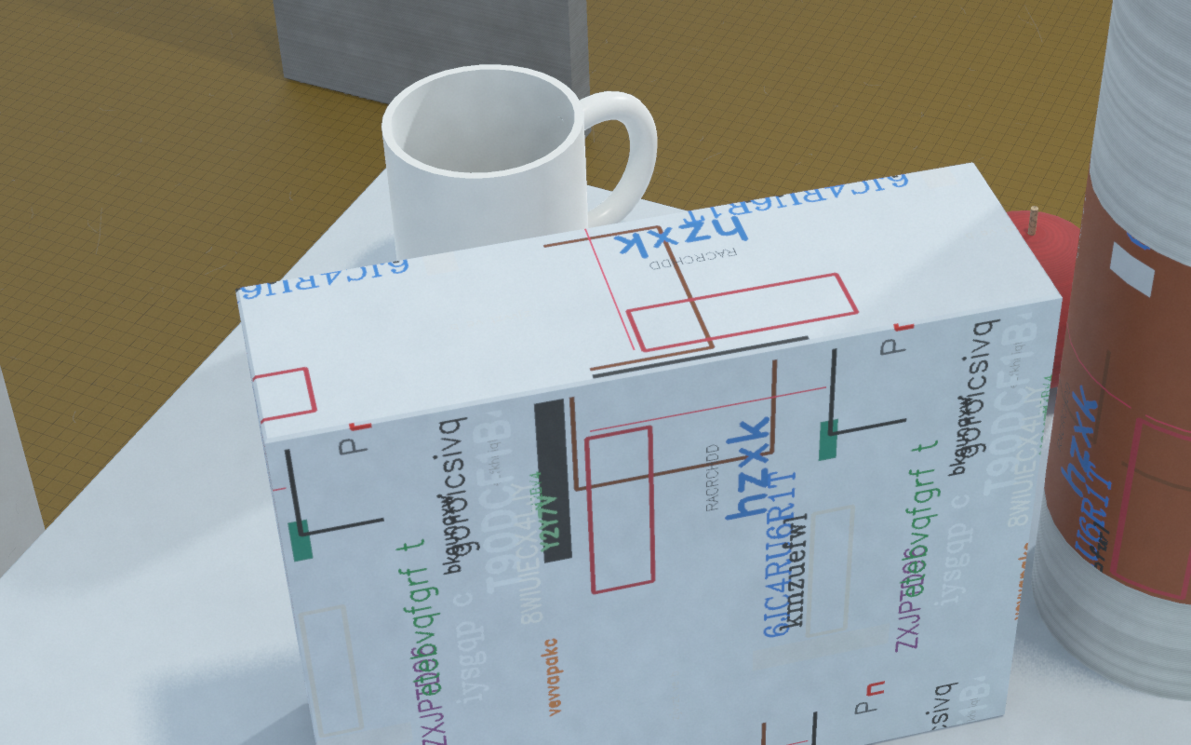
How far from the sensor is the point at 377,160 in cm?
221.8

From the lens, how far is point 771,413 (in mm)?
534

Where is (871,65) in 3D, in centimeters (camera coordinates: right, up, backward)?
(29.5, 32.8, -232.4)

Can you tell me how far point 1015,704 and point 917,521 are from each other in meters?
0.10

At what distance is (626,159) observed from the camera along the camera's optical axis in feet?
7.24

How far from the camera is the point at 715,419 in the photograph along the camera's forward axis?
530mm

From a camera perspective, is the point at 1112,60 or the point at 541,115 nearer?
the point at 1112,60

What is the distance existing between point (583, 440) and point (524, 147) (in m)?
0.27

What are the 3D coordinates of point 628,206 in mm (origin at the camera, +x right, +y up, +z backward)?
(12, 60, -788)

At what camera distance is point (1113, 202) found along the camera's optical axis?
556mm

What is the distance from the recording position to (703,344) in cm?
52.2

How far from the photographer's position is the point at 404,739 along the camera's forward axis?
57.7 cm

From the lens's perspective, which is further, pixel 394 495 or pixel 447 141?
pixel 447 141

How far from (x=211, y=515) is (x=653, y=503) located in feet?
0.71

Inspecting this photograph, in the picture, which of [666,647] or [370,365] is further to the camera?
[666,647]

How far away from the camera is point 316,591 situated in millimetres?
535

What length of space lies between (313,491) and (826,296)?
0.439 ft
